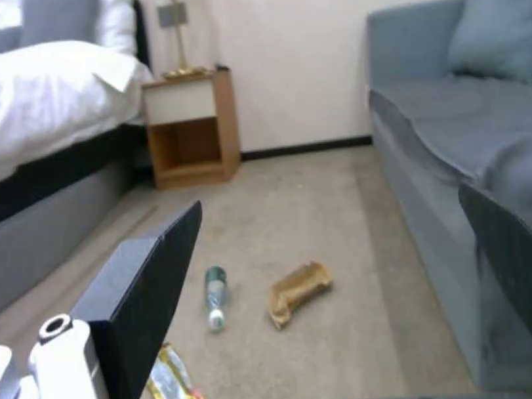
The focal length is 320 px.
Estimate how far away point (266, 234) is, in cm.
114.8
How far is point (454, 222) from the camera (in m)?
0.532
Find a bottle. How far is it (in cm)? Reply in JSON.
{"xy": [214, 276], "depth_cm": 83.3}
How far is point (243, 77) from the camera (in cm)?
194.7
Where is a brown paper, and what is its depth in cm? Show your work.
Location: (311, 279)
Edge pixels: (270, 313), (324, 266)
Span in the image = √((324 − 270)² + (313 − 266)²) = 72 px
Real span ≈ 16.9 cm
Distance from the camera = focal length × real span / span in the image = 320 × 16.9 / 72 = 75.1 cm
